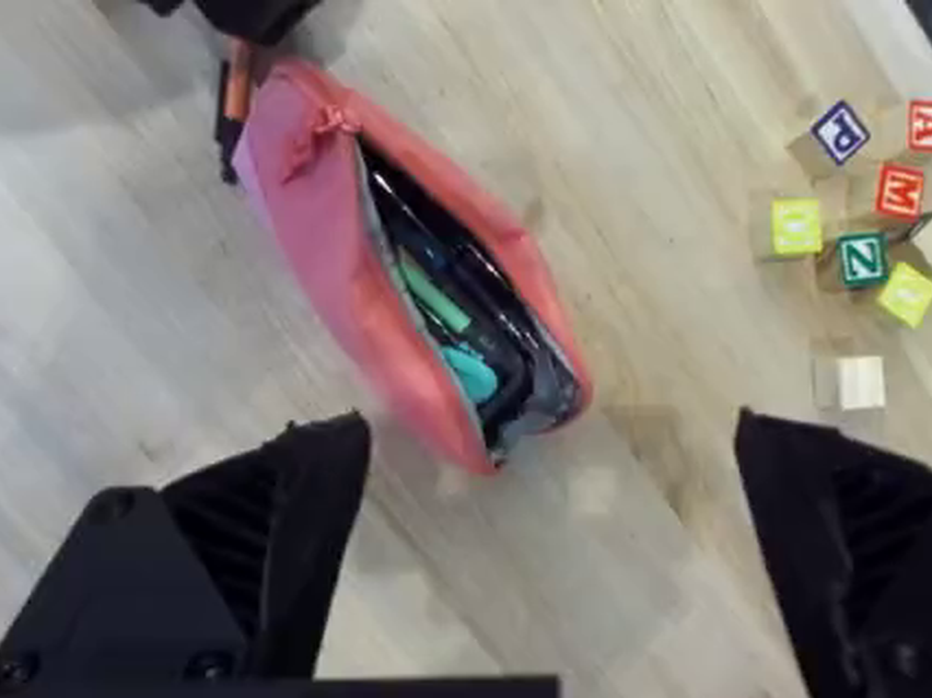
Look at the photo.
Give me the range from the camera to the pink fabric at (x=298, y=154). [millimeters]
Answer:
Maybe 365 millimeters.
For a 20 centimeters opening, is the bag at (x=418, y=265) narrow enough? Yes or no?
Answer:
Yes.
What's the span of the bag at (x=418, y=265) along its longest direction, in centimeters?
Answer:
Looks like 21.6 centimeters.
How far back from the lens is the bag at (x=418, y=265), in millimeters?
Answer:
Looks like 423 millimeters.
